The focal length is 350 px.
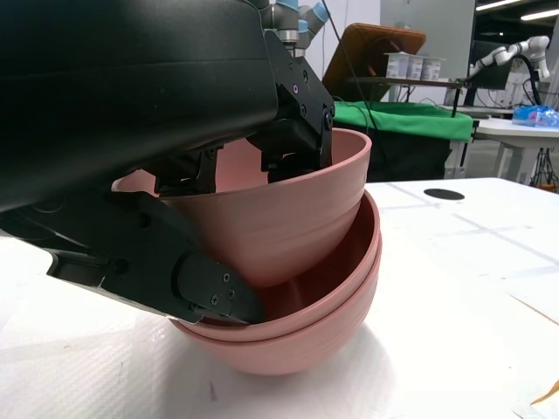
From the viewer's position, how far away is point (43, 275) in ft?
0.877

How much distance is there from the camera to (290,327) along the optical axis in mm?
132

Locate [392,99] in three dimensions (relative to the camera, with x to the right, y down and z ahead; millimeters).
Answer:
(361, -367, 1152)

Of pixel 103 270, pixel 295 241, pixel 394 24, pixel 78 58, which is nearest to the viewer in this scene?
pixel 78 58

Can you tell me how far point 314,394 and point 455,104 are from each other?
94.4 centimetres

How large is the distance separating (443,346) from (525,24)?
5681 millimetres

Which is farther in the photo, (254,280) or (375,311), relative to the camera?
(375,311)

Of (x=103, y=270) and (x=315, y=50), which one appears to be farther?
(x=315, y=50)

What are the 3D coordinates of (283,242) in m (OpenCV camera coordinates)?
(0.000, 0.012, 0.127)

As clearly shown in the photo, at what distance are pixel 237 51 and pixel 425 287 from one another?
0.244 m

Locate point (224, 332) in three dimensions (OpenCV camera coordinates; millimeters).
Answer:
(-24, 48, 135)

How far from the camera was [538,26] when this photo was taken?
4.351m

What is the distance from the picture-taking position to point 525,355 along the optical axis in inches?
7.87

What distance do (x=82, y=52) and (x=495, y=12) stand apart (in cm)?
570.6

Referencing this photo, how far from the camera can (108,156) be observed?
0.067 meters

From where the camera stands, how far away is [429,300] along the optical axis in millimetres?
253

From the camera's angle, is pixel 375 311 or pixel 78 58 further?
pixel 375 311

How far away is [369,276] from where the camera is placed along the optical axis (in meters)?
0.141

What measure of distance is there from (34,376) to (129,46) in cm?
18.6

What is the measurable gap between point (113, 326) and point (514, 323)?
260 millimetres

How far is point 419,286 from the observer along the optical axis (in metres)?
0.271

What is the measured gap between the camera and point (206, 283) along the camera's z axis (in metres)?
0.108

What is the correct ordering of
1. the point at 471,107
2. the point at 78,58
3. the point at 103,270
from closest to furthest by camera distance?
the point at 78,58 → the point at 103,270 → the point at 471,107
